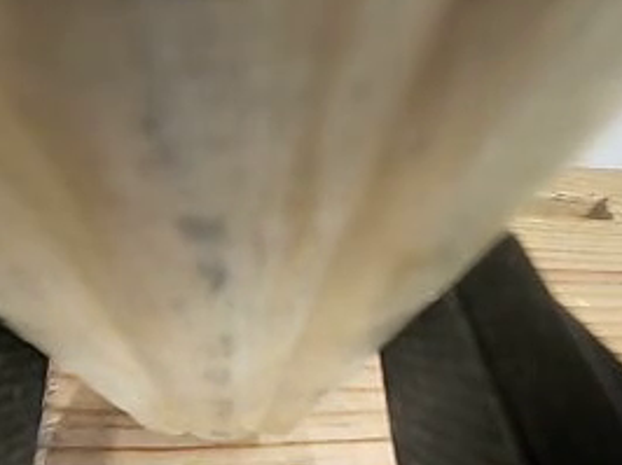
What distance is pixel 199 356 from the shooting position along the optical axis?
2.98 inches

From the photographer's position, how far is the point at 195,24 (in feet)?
0.146

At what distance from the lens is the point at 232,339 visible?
0.073 m

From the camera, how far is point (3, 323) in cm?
7.1

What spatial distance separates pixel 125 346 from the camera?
74 mm

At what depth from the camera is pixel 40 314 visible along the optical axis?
69 mm

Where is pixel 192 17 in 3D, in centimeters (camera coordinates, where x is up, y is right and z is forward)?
(1.4, -0.8, 4.4)

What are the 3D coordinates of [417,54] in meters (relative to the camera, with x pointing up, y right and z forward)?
(0.012, 0.007, 0.050)

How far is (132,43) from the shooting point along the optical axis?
0.148ft

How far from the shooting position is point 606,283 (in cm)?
23.4

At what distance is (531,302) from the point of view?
0.070 meters
